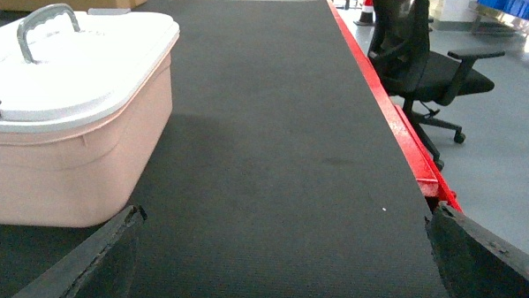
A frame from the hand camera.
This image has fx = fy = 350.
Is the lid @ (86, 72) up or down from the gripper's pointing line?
down
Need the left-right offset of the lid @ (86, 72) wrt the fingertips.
left: 17.2 cm
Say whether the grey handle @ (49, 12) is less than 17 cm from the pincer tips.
no
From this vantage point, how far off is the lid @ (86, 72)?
approximately 33.8 cm
